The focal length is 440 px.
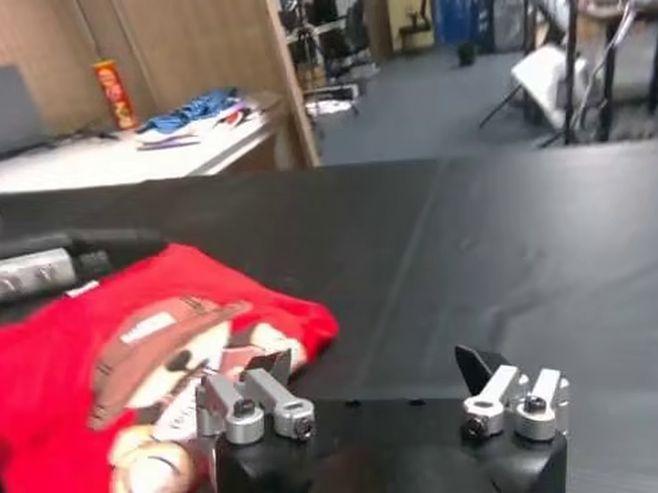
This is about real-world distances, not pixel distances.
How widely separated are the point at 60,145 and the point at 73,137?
10.3 cm

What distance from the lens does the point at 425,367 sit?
30.8 centimetres

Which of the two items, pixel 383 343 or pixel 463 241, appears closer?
pixel 383 343

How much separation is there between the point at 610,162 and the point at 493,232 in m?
0.23

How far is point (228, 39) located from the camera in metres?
1.50

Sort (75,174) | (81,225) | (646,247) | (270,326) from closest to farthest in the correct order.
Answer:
(270,326) < (646,247) < (81,225) < (75,174)

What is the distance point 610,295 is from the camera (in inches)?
13.13

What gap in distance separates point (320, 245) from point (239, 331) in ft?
0.63

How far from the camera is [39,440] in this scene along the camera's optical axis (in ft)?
0.92

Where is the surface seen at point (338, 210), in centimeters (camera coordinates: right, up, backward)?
(1.3, 4.5, -56.9)

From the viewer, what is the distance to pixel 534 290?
0.36 metres

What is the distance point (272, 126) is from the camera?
1258mm

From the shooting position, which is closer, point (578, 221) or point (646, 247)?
point (646, 247)

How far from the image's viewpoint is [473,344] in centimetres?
31.6

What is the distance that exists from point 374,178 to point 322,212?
0.383ft

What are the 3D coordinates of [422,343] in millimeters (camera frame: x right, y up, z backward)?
(71, -73, -329)

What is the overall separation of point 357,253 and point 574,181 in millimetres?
283

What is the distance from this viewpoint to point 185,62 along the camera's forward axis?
5.090ft

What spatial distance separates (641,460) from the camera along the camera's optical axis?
0.22m

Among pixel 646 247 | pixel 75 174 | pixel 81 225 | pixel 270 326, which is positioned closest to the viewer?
pixel 270 326

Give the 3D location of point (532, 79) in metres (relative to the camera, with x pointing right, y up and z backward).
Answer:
(1.343, 1.098, -2.837)

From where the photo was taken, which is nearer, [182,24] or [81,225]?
[81,225]

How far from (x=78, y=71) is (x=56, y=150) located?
0.45 metres
